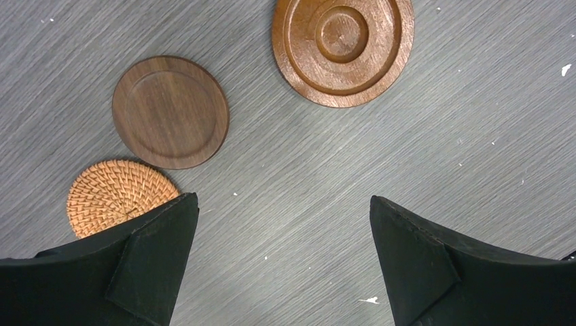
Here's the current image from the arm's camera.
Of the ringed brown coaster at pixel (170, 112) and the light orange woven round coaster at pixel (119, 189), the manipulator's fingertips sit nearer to the ringed brown coaster.
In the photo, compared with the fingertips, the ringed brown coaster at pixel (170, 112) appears higher.
